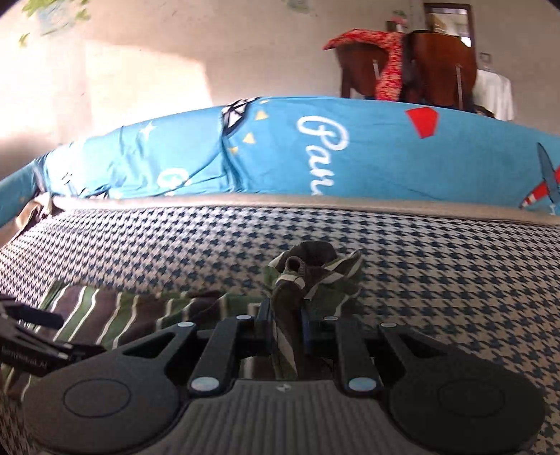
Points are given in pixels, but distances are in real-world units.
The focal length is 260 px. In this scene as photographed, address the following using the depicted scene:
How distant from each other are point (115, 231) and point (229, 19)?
1.099m

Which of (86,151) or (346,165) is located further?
(86,151)

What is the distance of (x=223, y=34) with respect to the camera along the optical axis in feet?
3.165

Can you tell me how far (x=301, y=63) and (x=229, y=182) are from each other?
113.9cm

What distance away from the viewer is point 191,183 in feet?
1.605

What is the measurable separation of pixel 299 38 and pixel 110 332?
1.517 meters

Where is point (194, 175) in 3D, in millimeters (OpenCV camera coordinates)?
(-163, -100, 484)

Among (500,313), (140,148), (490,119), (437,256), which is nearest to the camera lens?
(500,313)

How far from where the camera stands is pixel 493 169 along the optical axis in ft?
1.145

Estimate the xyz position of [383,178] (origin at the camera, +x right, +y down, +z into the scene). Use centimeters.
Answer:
(16.7, -8.1, 40.5)

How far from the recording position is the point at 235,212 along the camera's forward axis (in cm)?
42.6

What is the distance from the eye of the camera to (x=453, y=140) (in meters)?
0.361

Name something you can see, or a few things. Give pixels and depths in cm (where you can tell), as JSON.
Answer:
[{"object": "houndstooth bed", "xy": [443, 273], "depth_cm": 26.6}, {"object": "striped shirt", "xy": [310, 273]}]

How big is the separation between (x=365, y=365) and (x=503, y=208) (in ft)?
1.577

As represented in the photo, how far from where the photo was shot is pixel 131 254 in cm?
36.3

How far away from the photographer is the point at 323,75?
4.416ft

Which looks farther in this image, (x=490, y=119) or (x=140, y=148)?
(x=140, y=148)

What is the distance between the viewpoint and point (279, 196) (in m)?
0.448
